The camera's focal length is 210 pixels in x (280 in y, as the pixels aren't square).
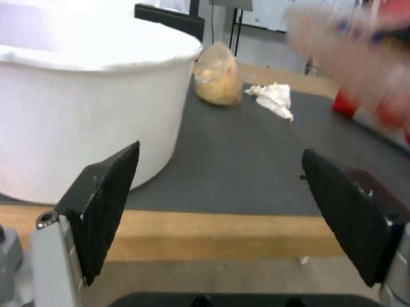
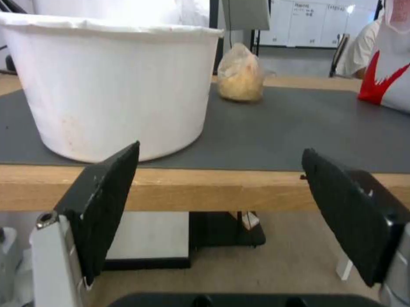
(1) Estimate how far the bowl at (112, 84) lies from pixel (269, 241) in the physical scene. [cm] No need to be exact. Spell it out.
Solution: one hundred thirty-three centimetres
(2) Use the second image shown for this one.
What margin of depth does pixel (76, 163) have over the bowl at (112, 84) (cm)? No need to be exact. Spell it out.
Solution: three centimetres
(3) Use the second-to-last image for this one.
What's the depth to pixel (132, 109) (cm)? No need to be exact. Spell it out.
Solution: fourteen centimetres
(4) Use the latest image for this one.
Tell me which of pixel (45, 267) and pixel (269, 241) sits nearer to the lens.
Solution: pixel (45, 267)
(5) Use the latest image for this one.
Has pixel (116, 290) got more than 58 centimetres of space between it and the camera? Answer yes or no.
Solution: yes
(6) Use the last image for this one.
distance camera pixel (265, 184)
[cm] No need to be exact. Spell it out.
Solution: nineteen centimetres
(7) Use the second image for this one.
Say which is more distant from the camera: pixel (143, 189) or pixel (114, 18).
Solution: pixel (114, 18)
